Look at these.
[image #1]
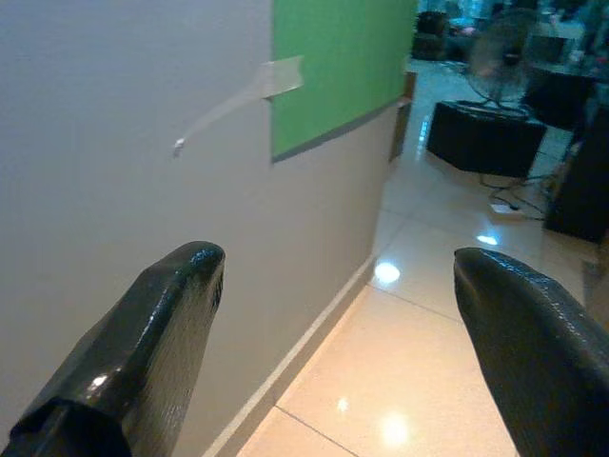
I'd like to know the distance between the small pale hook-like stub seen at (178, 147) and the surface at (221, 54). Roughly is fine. Around 11 cm.
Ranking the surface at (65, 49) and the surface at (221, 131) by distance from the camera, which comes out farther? The surface at (221, 131).
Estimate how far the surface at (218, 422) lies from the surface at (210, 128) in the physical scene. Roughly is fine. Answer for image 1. Around 56 cm.
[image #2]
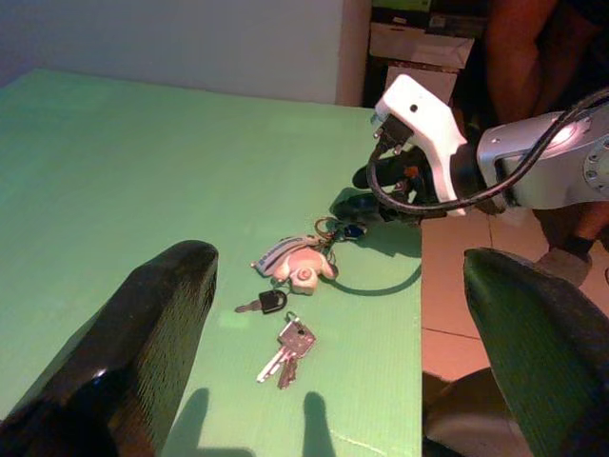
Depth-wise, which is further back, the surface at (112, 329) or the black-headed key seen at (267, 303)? The black-headed key seen at (267, 303).
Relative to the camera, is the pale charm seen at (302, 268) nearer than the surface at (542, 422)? No.
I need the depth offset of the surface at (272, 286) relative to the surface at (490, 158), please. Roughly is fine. Around 5 cm.
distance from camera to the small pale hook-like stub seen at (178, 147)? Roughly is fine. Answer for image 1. Around 41 cm.
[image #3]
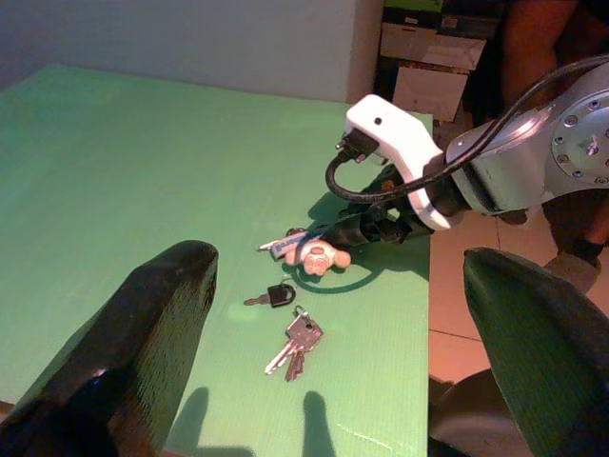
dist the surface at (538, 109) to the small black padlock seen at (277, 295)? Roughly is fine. Around 22 cm.
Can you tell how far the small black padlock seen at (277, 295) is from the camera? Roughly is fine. Around 31 cm.
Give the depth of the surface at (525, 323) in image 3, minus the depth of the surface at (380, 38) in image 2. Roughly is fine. -87 cm.
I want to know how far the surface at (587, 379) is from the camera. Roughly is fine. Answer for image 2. Around 6 cm.
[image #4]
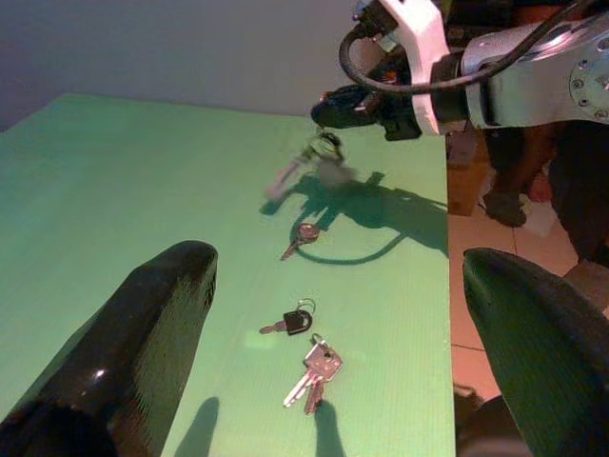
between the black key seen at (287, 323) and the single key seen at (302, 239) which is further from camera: The single key.
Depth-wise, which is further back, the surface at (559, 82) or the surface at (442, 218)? The surface at (442, 218).
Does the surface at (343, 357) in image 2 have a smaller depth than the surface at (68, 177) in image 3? Yes.
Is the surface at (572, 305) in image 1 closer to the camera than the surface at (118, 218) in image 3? Yes.
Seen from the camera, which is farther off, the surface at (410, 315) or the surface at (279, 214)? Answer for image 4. The surface at (279, 214).
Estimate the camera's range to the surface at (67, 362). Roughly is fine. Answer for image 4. Around 6 cm.
